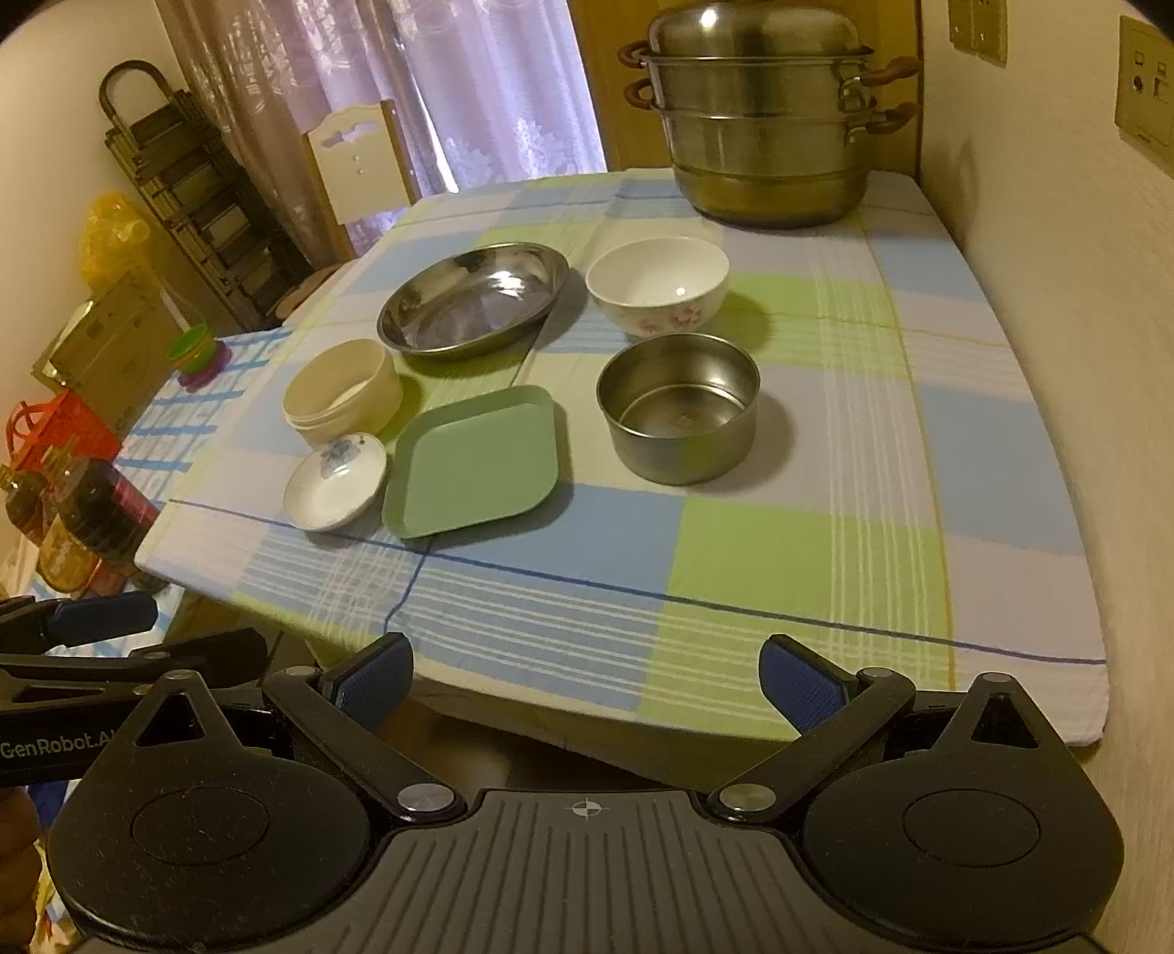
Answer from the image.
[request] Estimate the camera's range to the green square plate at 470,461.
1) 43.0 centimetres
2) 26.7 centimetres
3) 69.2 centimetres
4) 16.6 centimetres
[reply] 1
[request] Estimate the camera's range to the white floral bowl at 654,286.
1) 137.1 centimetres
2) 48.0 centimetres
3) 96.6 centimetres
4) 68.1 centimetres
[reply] 2
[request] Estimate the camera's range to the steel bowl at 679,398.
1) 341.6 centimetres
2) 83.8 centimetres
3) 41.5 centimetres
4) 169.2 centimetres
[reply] 3
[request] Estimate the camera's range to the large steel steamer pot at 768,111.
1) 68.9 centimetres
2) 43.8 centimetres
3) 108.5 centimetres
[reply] 2
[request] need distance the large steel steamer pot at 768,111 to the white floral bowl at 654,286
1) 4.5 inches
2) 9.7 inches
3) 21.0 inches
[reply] 2
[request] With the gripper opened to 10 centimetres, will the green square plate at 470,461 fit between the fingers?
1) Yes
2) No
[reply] 2
